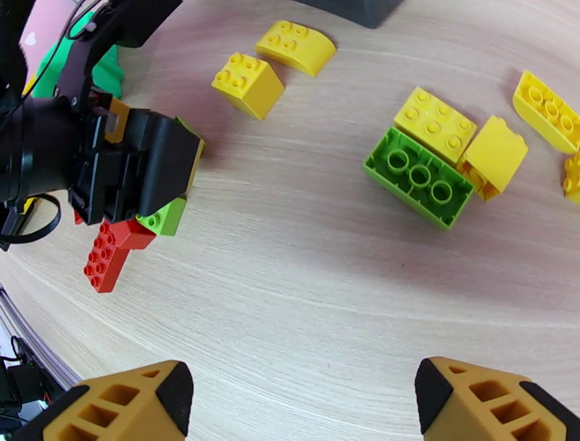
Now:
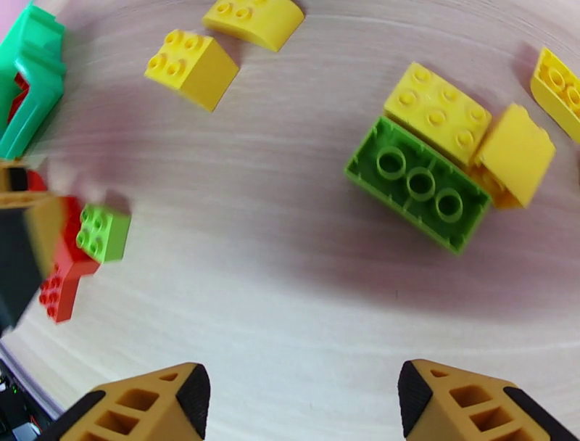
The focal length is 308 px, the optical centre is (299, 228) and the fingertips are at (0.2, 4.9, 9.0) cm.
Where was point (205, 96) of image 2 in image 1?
[258, 108]
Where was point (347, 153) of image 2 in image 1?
[366, 155]
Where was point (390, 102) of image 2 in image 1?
[398, 117]
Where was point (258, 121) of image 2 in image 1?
[299, 130]
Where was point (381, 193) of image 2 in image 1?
[390, 182]
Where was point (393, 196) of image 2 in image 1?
[399, 185]
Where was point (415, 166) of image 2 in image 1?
[416, 163]
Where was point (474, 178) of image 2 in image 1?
[463, 173]
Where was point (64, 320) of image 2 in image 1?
[106, 291]
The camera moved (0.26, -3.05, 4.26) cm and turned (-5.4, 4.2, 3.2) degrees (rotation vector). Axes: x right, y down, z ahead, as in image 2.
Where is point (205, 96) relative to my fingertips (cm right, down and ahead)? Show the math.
Match in image 1: (258, 108)
Lens distortion: too large to triangulate
Estimated depth ≈ 15.1 cm
Right of the camera ≈ -5.2 cm
Down from the camera ≈ -7.2 cm
From the fingertips = (right, down, depth) - fingertips = (-5.2, -7.2, 15.1) - (0.2, 4.9, 9.0) = (-5.4, -12.1, 6.1) cm
Is that point where the fingertips would close? no
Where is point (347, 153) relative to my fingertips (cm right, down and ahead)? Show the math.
Match in image 1: (366, 155)
Lens distortion: small, but there's too little parallax to triangulate reliably
Estimated depth ≈ 15.1 cm
Right of the camera = (x - centre x) * depth / focal length = (347 - 299) * 15.1 / 308 = 2.4 cm
Down from the camera = (y - centre y) * depth / focal length = (153 - 228) * 15.1 / 308 = -3.7 cm
From the fingertips = (right, down, depth) - fingertips = (2.4, -3.7, 15.1) - (0.2, 4.9, 9.0) = (2.2, -8.6, 6.1) cm
Is that point where the fingertips would close? no
